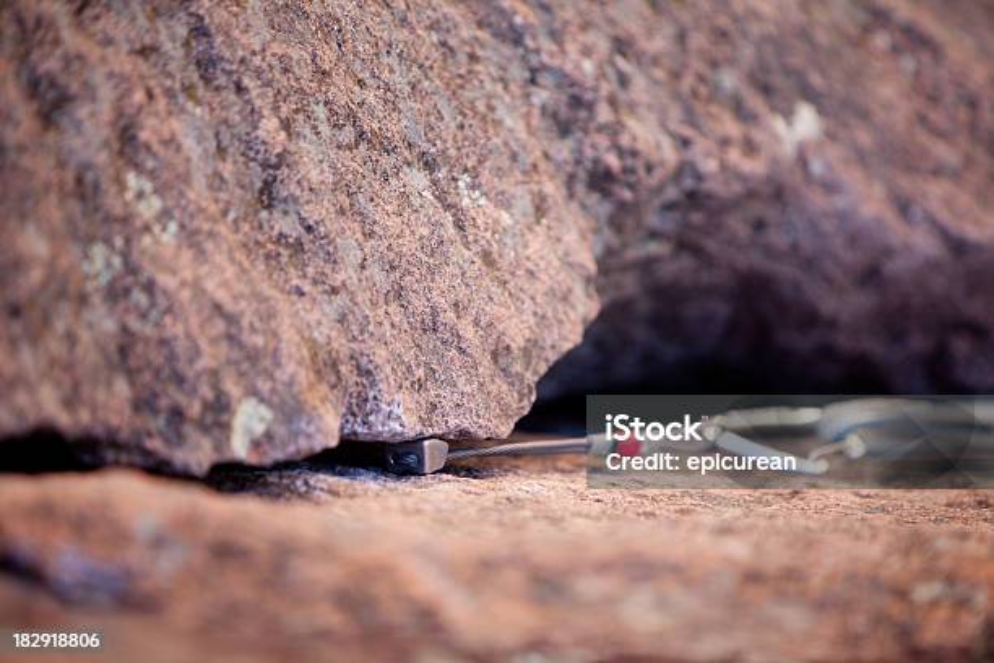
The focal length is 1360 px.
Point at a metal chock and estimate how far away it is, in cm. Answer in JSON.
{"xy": [416, 457], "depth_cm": 42.6}
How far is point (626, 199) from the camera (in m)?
0.520
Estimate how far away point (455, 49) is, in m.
0.471
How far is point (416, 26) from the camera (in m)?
0.458
